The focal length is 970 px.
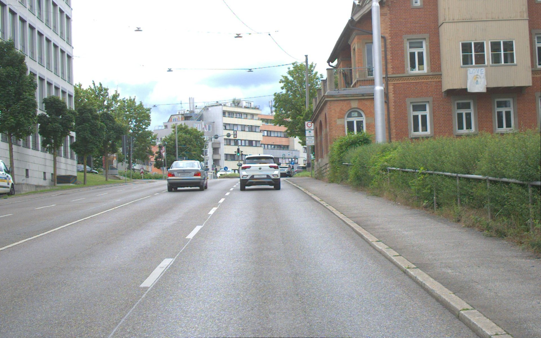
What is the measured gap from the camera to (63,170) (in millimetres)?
65307

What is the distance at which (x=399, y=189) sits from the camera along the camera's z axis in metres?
26.9

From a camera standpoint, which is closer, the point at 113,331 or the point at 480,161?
the point at 113,331

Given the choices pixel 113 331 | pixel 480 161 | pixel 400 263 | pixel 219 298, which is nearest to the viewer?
pixel 113 331

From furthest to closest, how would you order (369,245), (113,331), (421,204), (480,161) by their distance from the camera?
1. (421,204)
2. (480,161)
3. (369,245)
4. (113,331)

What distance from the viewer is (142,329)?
8.38m

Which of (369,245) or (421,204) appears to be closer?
(369,245)

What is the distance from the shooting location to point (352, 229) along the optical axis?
18.7 metres

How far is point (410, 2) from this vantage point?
50.7m

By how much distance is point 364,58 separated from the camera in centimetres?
5146

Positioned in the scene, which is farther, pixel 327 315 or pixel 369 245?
pixel 369 245

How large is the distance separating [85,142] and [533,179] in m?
65.2

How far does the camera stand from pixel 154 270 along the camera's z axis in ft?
41.2

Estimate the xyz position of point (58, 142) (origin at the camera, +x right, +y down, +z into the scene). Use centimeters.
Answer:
(-1431, -160, 6571)

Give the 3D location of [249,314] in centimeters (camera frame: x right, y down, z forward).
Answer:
(-18, 140, 917)

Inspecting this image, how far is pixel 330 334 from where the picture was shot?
8.16 metres

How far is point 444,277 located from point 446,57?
133 feet

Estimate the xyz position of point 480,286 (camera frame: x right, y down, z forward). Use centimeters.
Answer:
(224, 127, 1023)

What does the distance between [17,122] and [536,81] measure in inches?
1092

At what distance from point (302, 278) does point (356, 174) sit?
28189 millimetres

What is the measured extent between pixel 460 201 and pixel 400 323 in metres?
10.9

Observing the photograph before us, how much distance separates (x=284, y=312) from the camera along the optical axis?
30.4 feet

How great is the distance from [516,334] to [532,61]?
143 feet
